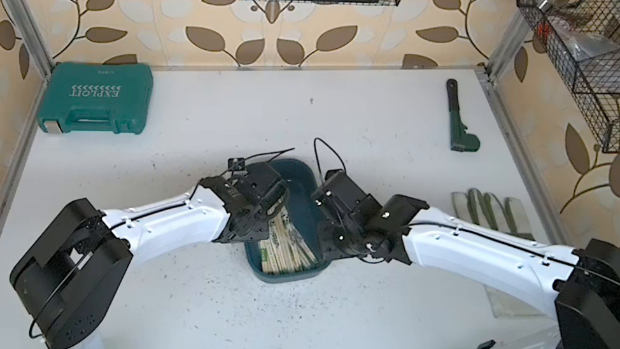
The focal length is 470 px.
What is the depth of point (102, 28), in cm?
116.6
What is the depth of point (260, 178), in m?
0.708
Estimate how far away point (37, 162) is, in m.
1.069
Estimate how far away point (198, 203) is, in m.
0.601
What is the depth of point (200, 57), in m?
1.229
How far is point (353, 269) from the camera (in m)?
0.895
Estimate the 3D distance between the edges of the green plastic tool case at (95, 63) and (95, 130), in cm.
17.6
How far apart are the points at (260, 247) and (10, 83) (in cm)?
67.7
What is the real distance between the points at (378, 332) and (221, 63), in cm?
73.0
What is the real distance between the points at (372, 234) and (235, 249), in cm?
37.1
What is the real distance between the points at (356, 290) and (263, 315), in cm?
18.1
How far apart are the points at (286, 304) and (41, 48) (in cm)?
85.7
